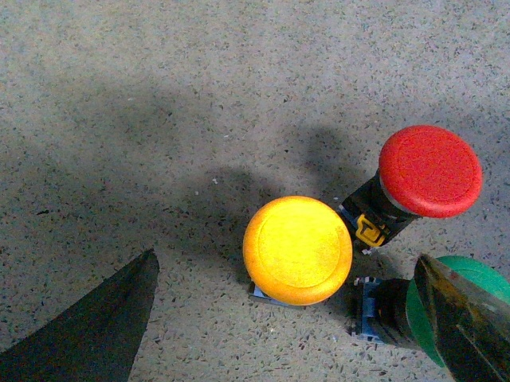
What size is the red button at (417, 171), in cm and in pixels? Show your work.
Actual size ≈ 3.6 cm
Endpoints: (379, 171), (481, 171)
Size in the image = 481 − 379 = 102 px
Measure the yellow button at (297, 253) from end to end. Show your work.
Actual size ≈ 3.6 cm
Endpoints: (297, 196), (297, 305)
Size in the image = 305 − 196 = 109 px
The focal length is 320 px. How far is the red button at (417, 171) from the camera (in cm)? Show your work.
Depth = focal length × actual size ÷ size in the image = 320 × 3.6 ÷ 102 = 11.3 cm
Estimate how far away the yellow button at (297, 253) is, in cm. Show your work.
Depth = focal length × actual size ÷ size in the image = 320 × 3.6 ÷ 109 = 10.6 cm
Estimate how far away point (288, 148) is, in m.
0.201
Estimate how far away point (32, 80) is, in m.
0.222
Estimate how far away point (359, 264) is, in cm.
17.4
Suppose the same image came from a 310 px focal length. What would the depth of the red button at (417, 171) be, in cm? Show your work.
Depth = focal length × actual size ÷ size in the image = 310 × 3.6 ÷ 102 = 10.9 cm
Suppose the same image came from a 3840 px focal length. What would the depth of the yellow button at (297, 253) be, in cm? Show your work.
Depth = focal length × actual size ÷ size in the image = 3840 × 3.6 ÷ 109 = 126.8 cm
